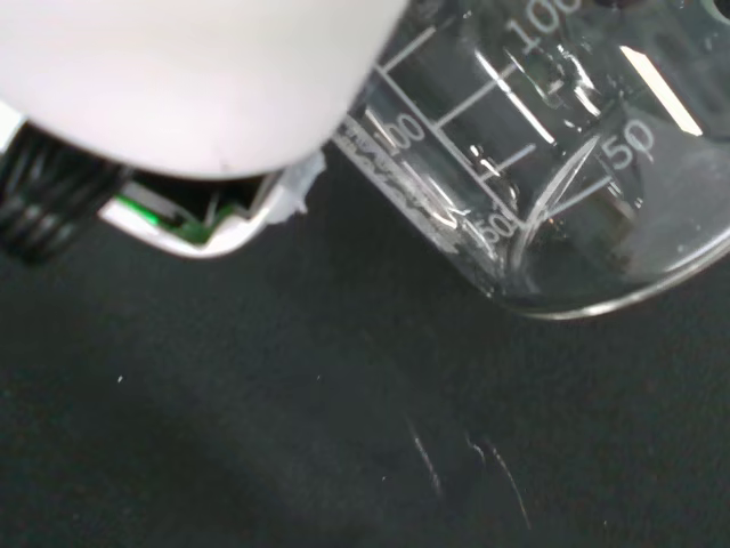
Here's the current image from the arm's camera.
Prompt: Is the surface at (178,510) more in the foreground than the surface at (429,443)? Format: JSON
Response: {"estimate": true}

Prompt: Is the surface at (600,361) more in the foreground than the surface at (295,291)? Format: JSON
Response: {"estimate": false}

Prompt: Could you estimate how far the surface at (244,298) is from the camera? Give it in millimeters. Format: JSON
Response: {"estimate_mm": 213}

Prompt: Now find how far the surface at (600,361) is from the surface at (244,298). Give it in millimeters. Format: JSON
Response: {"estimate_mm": 151}

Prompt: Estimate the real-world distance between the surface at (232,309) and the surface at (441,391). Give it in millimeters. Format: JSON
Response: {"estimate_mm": 79}

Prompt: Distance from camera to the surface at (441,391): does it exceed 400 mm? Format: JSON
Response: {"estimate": false}

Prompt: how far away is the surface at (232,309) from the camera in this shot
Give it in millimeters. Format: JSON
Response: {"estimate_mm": 210}

